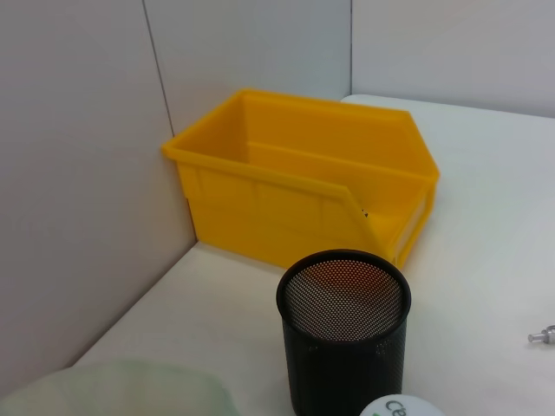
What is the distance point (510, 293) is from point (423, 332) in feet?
0.293

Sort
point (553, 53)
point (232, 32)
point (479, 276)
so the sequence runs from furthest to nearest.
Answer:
point (553, 53) → point (232, 32) → point (479, 276)

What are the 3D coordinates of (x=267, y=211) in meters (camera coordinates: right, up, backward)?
(-0.004, 0.000, -0.461)

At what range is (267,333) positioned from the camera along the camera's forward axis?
1.460 ft

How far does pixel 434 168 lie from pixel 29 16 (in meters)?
0.358

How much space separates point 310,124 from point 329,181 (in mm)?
65

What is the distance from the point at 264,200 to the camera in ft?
1.491

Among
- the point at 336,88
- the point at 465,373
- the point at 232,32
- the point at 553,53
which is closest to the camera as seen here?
the point at 465,373

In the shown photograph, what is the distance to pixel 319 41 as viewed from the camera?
711 mm

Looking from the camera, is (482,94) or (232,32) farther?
(482,94)

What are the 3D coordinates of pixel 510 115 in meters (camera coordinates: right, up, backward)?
(0.319, 0.127, -0.714)

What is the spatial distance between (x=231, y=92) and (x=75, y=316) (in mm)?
271

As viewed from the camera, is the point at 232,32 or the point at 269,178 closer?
the point at 269,178

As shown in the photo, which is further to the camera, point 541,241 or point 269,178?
point 541,241

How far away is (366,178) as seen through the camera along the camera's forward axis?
0.535 meters

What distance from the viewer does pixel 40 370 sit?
1.345ft

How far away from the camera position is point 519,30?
68.0 centimetres

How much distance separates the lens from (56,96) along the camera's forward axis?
36.9 centimetres

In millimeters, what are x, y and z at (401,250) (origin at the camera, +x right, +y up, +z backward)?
(111, -35, -454)

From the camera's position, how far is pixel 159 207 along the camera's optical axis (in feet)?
1.615

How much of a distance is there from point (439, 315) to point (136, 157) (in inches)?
11.32

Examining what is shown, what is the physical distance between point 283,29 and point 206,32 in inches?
5.88

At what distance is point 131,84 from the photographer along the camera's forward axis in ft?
1.406
